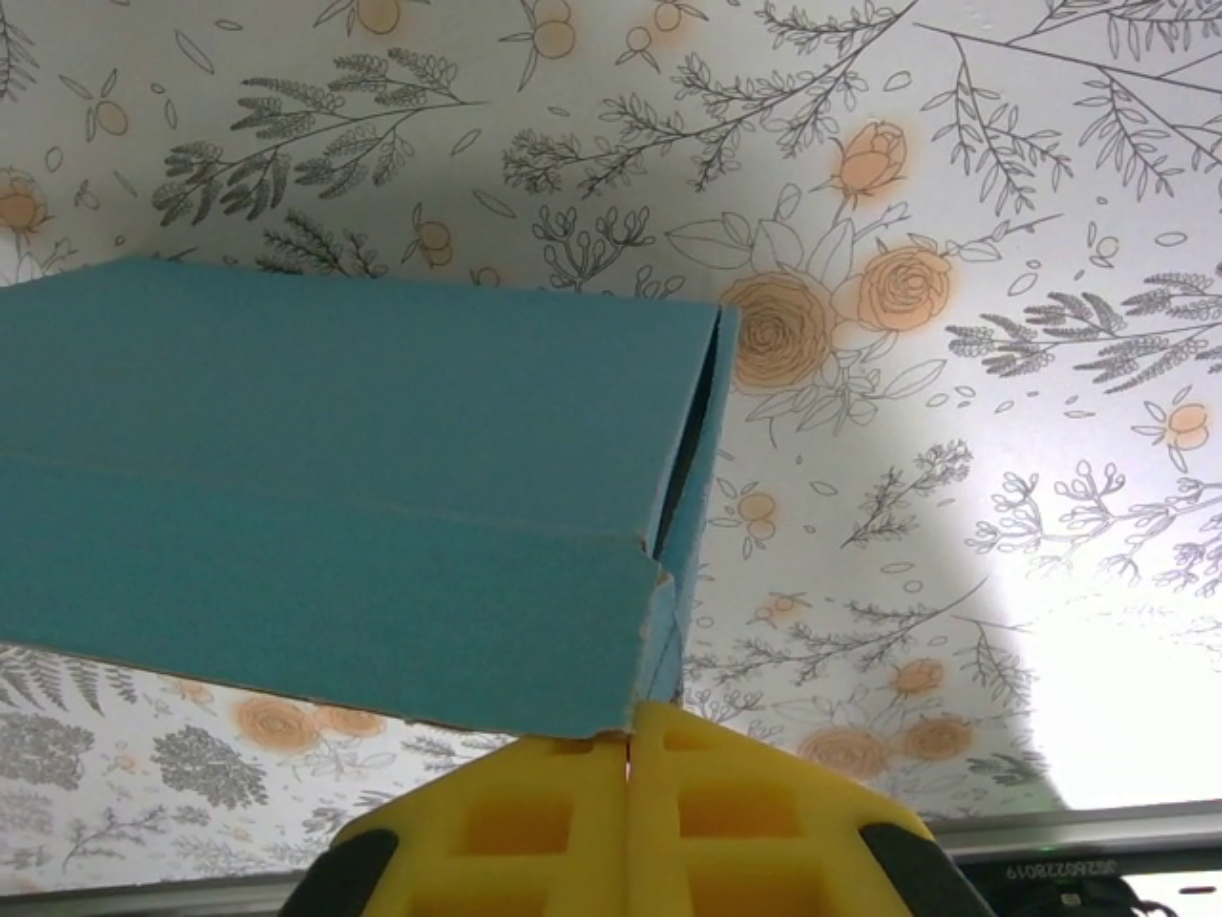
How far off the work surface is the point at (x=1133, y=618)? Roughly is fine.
approx. 0 centimetres
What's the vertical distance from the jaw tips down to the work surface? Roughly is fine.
approx. 16 centimetres
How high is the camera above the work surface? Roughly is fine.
approx. 22 centimetres
